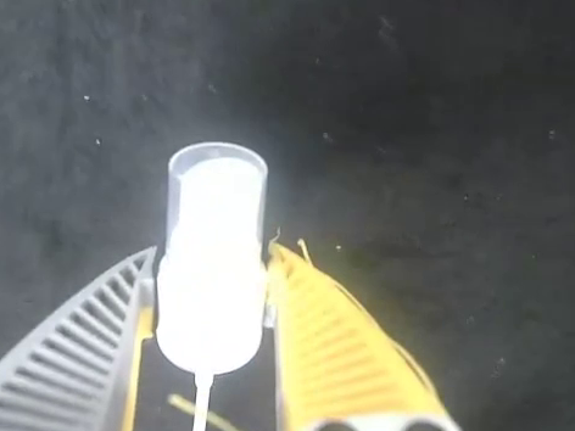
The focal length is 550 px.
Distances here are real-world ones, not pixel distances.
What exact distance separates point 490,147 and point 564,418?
0.402ft

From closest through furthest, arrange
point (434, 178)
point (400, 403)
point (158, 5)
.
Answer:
point (400, 403), point (158, 5), point (434, 178)

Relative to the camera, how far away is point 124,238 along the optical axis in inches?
6.29

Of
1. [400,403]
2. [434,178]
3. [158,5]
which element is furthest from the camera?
[434,178]

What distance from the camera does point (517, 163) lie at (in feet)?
0.528

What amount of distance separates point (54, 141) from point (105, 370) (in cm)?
7.6

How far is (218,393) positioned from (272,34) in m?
0.125

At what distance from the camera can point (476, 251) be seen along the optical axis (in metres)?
0.176

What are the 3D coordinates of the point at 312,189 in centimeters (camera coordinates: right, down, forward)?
(0.7, -0.7, 15.8)

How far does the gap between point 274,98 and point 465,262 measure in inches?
3.19

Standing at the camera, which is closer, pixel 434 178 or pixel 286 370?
pixel 286 370

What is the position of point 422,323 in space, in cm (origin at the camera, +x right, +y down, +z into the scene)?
(4.4, 3.5, 18.9)

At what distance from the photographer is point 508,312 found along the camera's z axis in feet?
0.625

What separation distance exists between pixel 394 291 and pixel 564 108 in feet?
0.233

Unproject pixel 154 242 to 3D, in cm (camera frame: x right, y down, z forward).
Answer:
(-3.9, 0.8, 16.2)

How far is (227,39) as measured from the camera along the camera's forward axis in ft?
0.438

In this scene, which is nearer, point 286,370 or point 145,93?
point 286,370

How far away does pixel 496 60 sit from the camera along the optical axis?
0.144 meters

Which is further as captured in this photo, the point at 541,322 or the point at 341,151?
the point at 541,322

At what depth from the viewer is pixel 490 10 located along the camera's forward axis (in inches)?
5.41

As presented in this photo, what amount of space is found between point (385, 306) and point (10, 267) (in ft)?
0.384

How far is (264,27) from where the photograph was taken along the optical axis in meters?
0.133

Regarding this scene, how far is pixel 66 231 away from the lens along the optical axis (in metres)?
0.156
